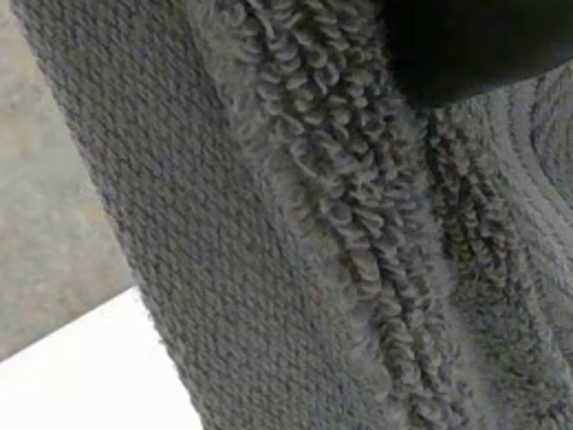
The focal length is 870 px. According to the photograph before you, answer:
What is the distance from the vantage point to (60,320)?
0.68 metres

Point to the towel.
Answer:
(316,278)

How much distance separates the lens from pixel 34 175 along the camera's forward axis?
0.65 metres

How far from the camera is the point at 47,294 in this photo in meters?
0.67

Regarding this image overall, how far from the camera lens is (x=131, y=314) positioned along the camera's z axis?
0.64m

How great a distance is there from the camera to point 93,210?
673mm

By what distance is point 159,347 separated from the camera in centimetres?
57.1
